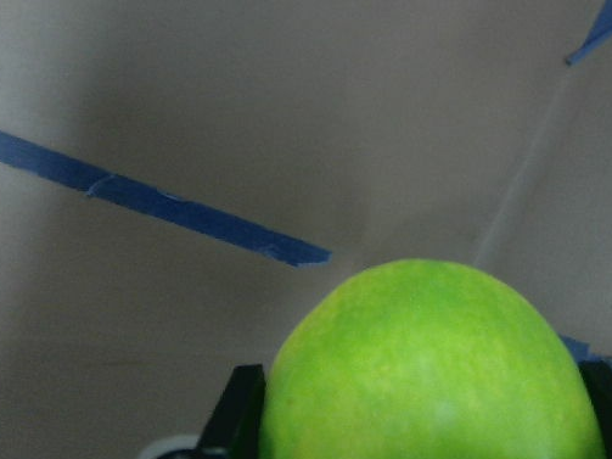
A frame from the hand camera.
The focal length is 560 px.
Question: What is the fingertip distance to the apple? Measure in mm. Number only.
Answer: 29

